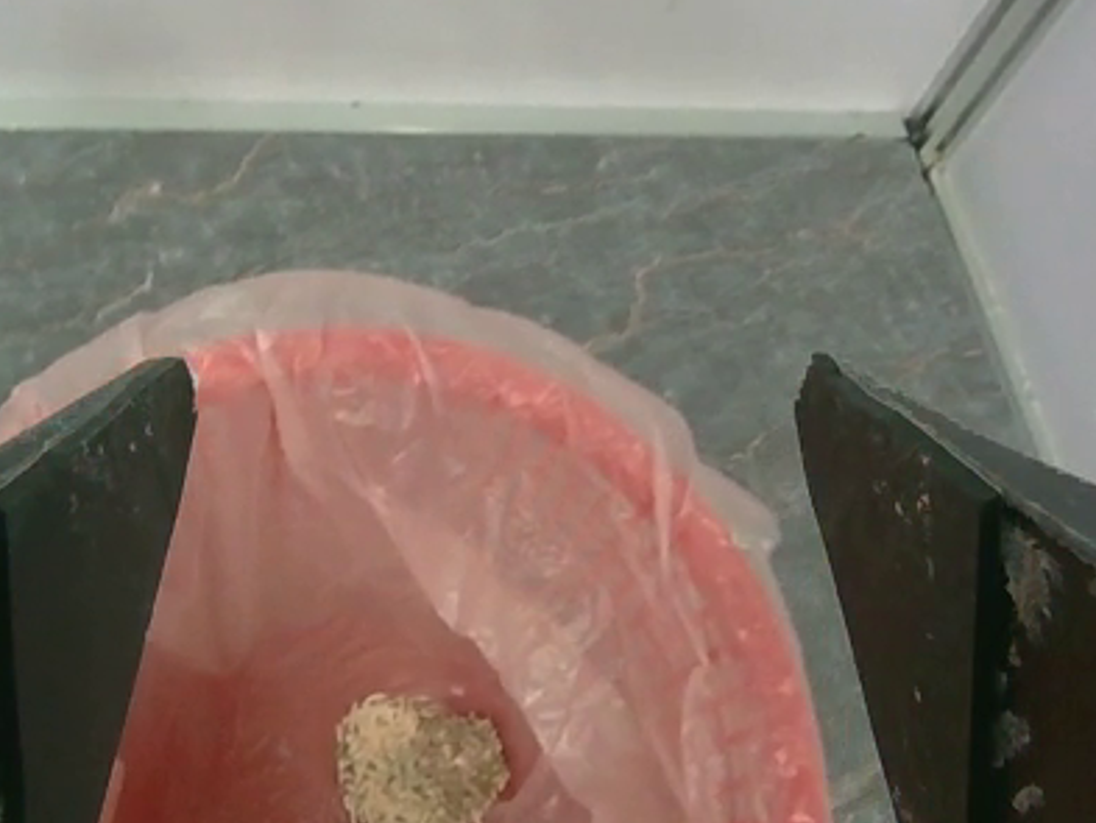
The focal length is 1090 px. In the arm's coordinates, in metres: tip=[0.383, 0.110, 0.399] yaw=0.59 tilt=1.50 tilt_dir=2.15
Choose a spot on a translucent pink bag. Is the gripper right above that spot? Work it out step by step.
Translucent pink bag: pixel (439, 503)
Spot straight below the gripper: (378, 815)
Offset right in the picture ≈ 0.009 m
Offset up in the picture ≈ 0.066 m
Picture right, in the arm's axes = (cos(yaw), sin(yaw)) = (cos(0.59), sin(0.59)) = (0.831, 0.556)
Picture up, in the arm's axes = (-sin(yaw), cos(yaw)) = (-0.556, 0.831)
Move = offset right · picture right + offset up · picture up = 0.009 · (0.831, 0.556) + 0.066 · (-0.556, 0.831) = (-0.029, 0.060) m
New position = tip + move = (0.383, 0.110) + (-0.029, 0.060) = (0.354, 0.170) m
Distance to move = √((-0.029)² + 0.060²) = 0.067 m
Lined up (within 0.02 m)? 0.067 ≥ 0.02, so no
